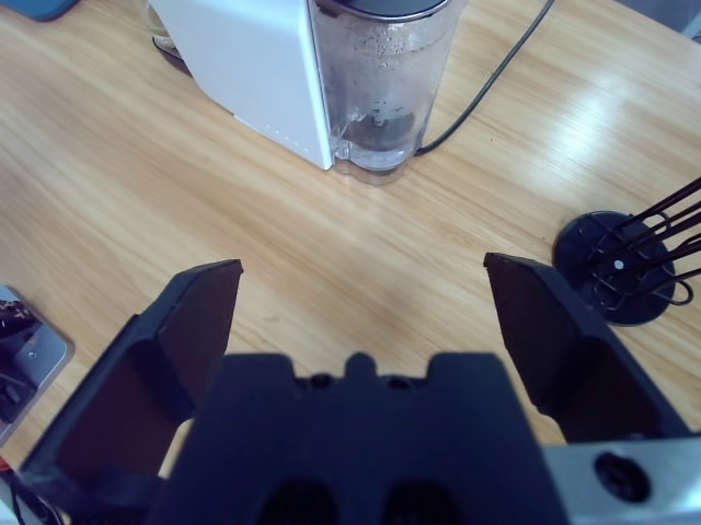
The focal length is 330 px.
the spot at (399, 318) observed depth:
0.292 m
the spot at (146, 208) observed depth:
0.324 m
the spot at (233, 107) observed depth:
0.337 m
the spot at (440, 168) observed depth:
0.335 m
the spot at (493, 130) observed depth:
0.347 m
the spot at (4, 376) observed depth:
0.254 m
